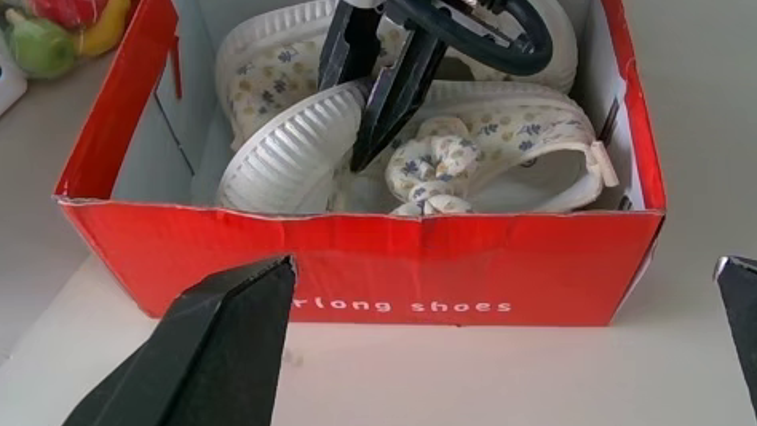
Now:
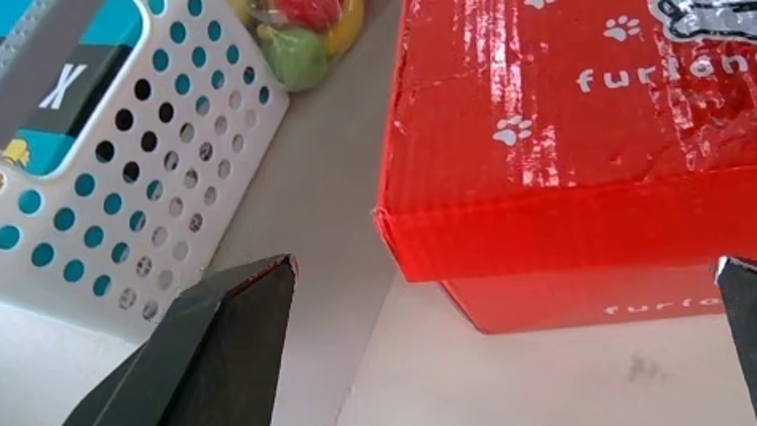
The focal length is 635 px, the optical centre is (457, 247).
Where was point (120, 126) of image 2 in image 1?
out of view
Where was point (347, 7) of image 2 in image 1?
[104, 15]
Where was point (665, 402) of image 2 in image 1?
[296, 388]
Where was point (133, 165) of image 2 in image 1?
out of view
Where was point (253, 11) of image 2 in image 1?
out of view
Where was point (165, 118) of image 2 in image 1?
out of view
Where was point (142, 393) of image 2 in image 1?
on the gripper
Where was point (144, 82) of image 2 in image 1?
out of view
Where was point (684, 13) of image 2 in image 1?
moved
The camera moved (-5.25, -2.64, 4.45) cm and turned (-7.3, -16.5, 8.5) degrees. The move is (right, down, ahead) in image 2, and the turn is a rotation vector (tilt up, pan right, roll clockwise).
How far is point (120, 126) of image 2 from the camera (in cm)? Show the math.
In image 1: out of view, so can't triangulate
Depth ≈ 23.4 cm
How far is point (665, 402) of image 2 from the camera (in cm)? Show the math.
In image 1: (296, 388)
Lens distortion: small
With the camera's turn undone = (296, 388) rotated by (7.3, 16.5, -8.5) degrees = (499, 310)
Disparity in x = 499 − 665 = -166 px
Pixels from centre = 499 − 457 = 42 px
Depth = (focal length × move right − pixels from centre × move ahead) ÷ disparity = (635 × (-5.25) − 42 × 4.45) ÷ (-166) = (-3333.75 − 186.9) ÷ (-166) = -3520.65 ÷ (-166) = 21.2 cm
